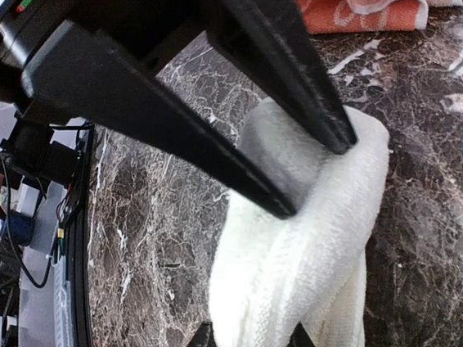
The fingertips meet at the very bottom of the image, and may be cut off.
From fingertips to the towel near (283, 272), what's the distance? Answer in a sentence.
The gap from the gripper tips to the towel near (283, 272) is around 0.037 m.
